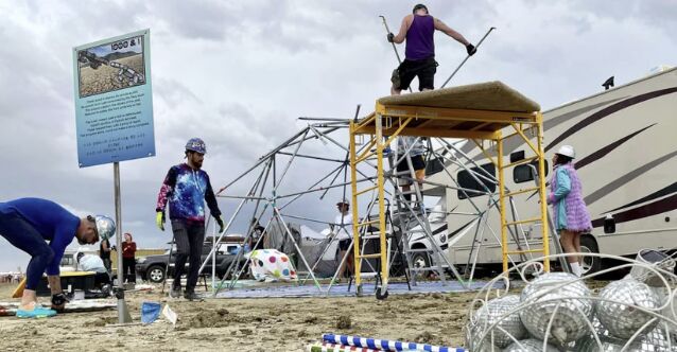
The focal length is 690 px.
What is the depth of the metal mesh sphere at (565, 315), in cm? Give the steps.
Edge pixels: (520, 311), (593, 311)
Real size ≈ 20.0 cm
Apparent size = 593 − 520 = 73 px
Depth = focal length × real size ÷ apparent size = 690 × 20.0 ÷ 73 = 189.0 cm
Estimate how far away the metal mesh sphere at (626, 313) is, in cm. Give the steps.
Edge pixels: (603, 326), (650, 287)
Real size ≈ 16.7 cm
Apparent size = √((650 − 603)² + (326 − 287)²) = 61 px
Depth = focal length × real size ÷ apparent size = 690 × 16.7 ÷ 61 = 188.9 cm
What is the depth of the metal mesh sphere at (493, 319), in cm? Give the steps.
Edge pixels: (468, 331), (526, 331)
Real size ≈ 17.5 cm
Apparent size = 526 − 468 = 58 px
Depth = focal length × real size ÷ apparent size = 690 × 17.5 ÷ 58 = 208.2 cm
